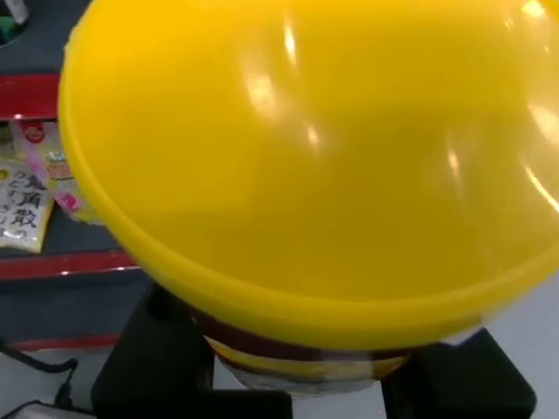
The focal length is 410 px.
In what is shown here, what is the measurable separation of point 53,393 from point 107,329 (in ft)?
0.741

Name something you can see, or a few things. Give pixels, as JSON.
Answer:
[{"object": "yellow-lidded can", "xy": [343, 162]}]

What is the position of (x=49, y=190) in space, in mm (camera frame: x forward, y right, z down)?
(668, -382, -31)

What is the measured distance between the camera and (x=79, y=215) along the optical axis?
72.2 centimetres

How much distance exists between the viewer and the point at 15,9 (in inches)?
14.20

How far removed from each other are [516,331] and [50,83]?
143.0cm

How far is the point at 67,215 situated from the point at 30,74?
43.3cm

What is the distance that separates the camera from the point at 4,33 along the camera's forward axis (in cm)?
36.2

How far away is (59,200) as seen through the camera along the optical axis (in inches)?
26.97

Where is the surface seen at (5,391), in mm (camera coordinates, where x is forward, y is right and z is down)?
(1018, -703, 469)

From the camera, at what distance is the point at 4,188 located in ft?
2.377

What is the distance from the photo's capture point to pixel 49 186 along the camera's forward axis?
66.4 centimetres

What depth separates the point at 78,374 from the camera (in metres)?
1.073

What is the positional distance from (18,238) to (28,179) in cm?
11.5

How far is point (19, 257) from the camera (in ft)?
2.304
